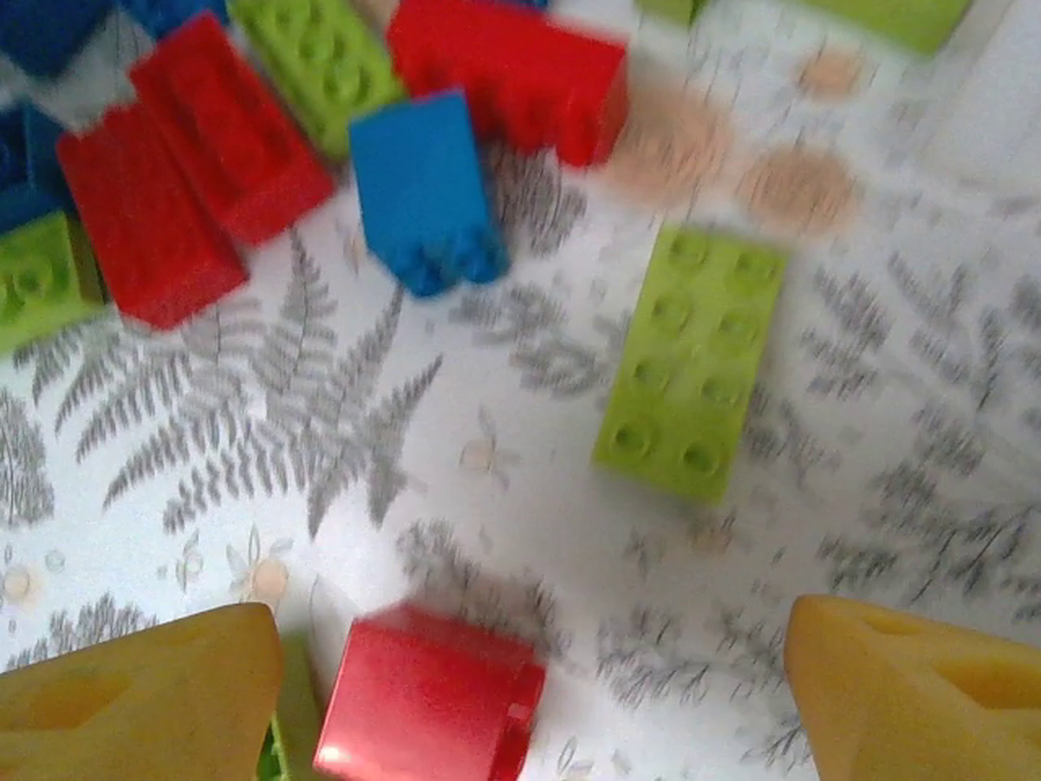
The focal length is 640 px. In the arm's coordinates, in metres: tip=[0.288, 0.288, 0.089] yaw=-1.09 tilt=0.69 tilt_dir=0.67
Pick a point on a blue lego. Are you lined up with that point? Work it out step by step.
Blue lego: pixel (428, 218)
Going straight down, the gripper lands at: (574, 595)
Gap right in the image: about -0.031 m
Gap up in the image: about 0.090 m
Image right, in the arm's axes = (cos(yaw), sin(yaw)) = (cos(-1.09), sin(-1.09)) = (0.462, -0.887)
Image up, in the arm's axes = (-sin(yaw), cos(yaw)) = (0.887, 0.462)
Move = gap right * image right + gap up * image up = -0.031 * (0.462, -0.887) + 0.090 * (0.887, 0.462) = (0.066, 0.069) m
New position = tip + move = (0.288, 0.288) + (0.066, 0.069) = (0.354, 0.357) m
Length of the move = sqrt(0.066^2 + 0.069^2) = 0.095 m
Lined up (within 0.02 m)? 0.095 >= 0.02, so no
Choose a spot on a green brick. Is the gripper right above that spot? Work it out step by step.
Green brick: pixel (674, 422)
Going straight down, the gripper lands at: (574, 595)
Gap right in the image: about 0.027 m
Gap up in the image: about 0.040 m
Image right, in the arm's axes = (cos(yaw), sin(yaw)) = (cos(-1.09), sin(-1.09)) = (0.462, -0.887)
Image up, in the arm's axes = (-sin(yaw), cos(yaw)) = (0.887, 0.462)
Move = gap right * image right + gap up * image up = 0.027 * (0.462, -0.887) + 0.040 * (0.887, 0.462) = (0.048, -0.005) m
New position = tip + move = (0.288, 0.288) + (0.048, -0.005) = (0.336, 0.283) m
Length of the move = sqrt(0.048^2 + (-0.005)^2) = 0.048 m
Lined up (within 0.02 m)? 0.048 >= 0.02, so no
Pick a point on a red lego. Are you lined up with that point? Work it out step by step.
Red lego: pixel (435, 695)
Going straight down, the gripper lands at: (574, 595)
Gap right in the image: about -0.028 m
Gap up in the image: about -0.018 m
Image right, in the arm's axes = (cos(yaw), sin(yaw)) = (cos(-1.09), sin(-1.09)) = (0.462, -0.887)
Image up, in the arm's axes = (-sin(yaw), cos(yaw)) = (0.887, 0.462)
Move = gap right * image right + gap up * image up = -0.028 * (0.462, -0.887) + (-0.018) * (0.887, 0.462) = (-0.029, 0.017) m
New position = tip + move = (0.288, 0.288) + (-0.029, 0.017) = (0.259, 0.305) m
Length of the move = sqrt((-0.029)^2 + 0.017^2) = 0.034 m
Lined up (within 0.02 m)? 0.034 >= 0.02, so no
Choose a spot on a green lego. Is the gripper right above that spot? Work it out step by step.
Green lego: pixel (49, 272)
Going straight down, the gripper lands at: (574, 595)
Gap right in the image: about -0.157 m
Gap up in the image: about 0.095 m
Image right, in the arm's axes = (cos(yaw), sin(yaw)) = (cos(-1.09), sin(-1.09)) = (0.462, -0.887)
Image up, in the arm's axes = (-sin(yaw), cos(yaw)) = (0.887, 0.462)
Move = gap right * image right + gap up * image up = -0.157 * (0.462, -0.887) + 0.095 * (0.887, 0.462) = (0.012, 0.183) m
New position = tip + move = (0.288, 0.288) + (0.012, 0.183) = (0.300, 0.471) m
Length of the move = sqrt(0.012^2 + 0.183^2) = 0.183 m
Lined up (within 0.02 m)? 0.183 >= 0.02, so no
